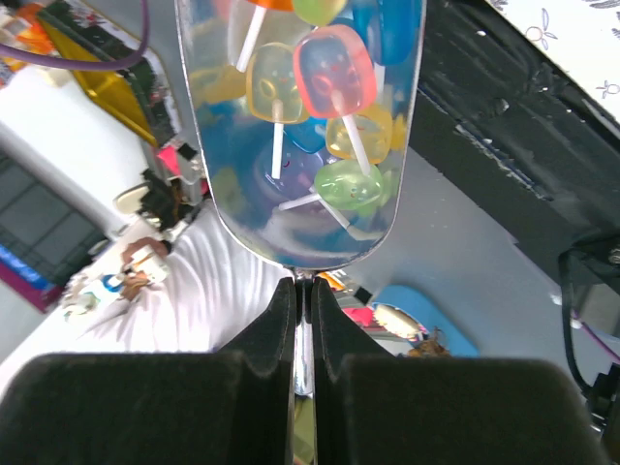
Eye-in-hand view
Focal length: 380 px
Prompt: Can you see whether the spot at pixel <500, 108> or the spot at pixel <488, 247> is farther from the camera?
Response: The spot at pixel <488, 247>, I'd say.

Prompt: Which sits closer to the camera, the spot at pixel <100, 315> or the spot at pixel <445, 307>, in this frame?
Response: Closer: the spot at pixel <445, 307>

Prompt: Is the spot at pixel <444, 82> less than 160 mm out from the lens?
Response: No.

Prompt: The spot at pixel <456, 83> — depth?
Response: Around 262 mm.

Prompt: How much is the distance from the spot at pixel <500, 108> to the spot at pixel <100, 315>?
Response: 859 mm

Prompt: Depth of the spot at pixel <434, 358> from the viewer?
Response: About 34 mm.

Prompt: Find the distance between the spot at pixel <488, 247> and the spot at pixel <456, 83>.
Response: The distance is about 185 mm.

